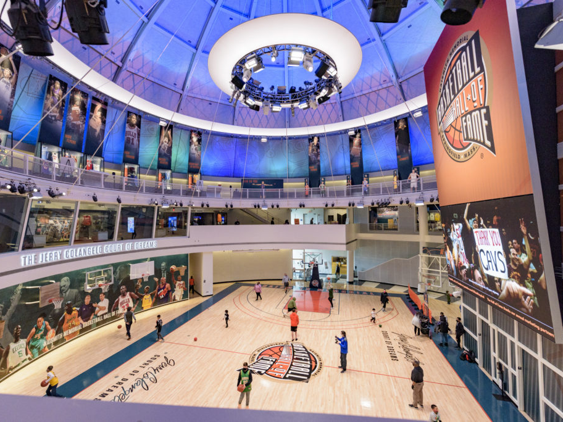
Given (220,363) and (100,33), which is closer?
(100,33)

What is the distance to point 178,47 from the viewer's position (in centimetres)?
2056

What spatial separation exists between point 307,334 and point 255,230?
11.0 meters

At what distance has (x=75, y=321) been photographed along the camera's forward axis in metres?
13.6

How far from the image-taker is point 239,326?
15.2 meters

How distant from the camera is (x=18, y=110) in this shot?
48.5ft

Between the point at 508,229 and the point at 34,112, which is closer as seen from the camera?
the point at 508,229

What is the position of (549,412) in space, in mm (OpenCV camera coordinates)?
(7013, 5300, 7461)

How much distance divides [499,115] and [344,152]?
922 inches

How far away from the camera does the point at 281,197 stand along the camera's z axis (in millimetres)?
24340

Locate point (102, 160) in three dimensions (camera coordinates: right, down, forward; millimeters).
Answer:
(-13894, -3931, 20220)

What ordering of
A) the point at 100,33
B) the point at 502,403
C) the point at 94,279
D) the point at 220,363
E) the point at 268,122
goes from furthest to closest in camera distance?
the point at 268,122 > the point at 94,279 > the point at 220,363 > the point at 502,403 > the point at 100,33

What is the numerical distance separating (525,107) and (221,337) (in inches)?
564

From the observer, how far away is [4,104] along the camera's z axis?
41.7 ft

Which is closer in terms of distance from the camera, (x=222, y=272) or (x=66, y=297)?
(x=66, y=297)

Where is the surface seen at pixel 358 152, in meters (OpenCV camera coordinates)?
(7.08, -5.49, 25.60)

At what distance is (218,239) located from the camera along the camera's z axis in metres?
21.8

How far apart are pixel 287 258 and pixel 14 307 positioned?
65.6ft

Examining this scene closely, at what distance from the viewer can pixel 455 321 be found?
16.0 m

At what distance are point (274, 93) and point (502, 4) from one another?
12895 mm

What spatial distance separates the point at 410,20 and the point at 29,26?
21651 millimetres

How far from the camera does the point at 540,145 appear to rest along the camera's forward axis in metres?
6.40

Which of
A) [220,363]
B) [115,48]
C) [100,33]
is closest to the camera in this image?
[100,33]
